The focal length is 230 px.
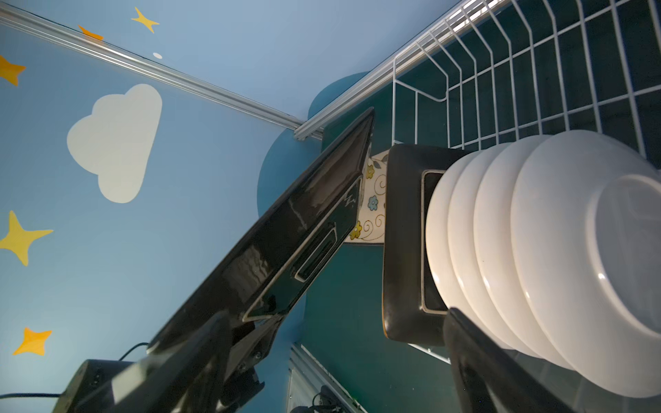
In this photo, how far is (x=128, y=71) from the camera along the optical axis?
0.64 m

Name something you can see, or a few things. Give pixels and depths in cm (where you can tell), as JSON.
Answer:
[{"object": "white wire dish rack", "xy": [536, 53]}, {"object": "flowered plate", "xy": [374, 204], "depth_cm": 56.5}]

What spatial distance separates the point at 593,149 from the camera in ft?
0.64

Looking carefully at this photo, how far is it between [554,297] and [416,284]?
0.10 m

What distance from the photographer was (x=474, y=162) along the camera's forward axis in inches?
9.31

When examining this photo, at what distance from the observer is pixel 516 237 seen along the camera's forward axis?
17.7 centimetres

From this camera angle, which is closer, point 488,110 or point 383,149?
point 488,110

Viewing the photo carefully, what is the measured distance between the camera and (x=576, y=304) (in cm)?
16.2

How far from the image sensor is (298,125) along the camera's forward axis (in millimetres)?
895

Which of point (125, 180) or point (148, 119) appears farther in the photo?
point (148, 119)

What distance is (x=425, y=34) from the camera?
1.274ft

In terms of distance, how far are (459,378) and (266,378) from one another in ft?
2.90

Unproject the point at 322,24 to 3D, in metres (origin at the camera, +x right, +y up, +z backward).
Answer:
(-0.021, 0.319, -0.483)

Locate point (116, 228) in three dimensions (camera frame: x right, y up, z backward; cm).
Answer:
(-55.6, -9.7, -59.4)

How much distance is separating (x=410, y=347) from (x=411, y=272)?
0.29 metres

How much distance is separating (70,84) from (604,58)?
1029 millimetres

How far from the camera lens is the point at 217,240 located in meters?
0.72

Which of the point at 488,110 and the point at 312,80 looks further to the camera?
the point at 312,80
